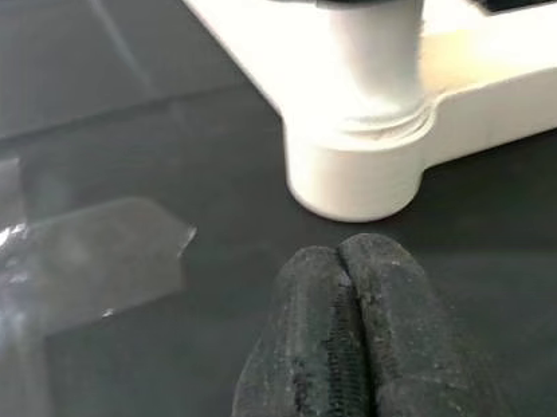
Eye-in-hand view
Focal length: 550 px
Report the point-to-point distance between point column 47, row 288 and point column 75, row 219.
A) 1.5 cm
B) 2.2 cm
C) 3.3 cm
D) 1.0 cm

C)

Which sits closer to the camera, point column 470, row 404 or point column 473, row 107, in this frame?
A) point column 470, row 404
B) point column 473, row 107

A)

Camera-wise, point column 132, row 227 or point column 333, row 319, which is closer?
A) point column 132, row 227
B) point column 333, row 319

B)

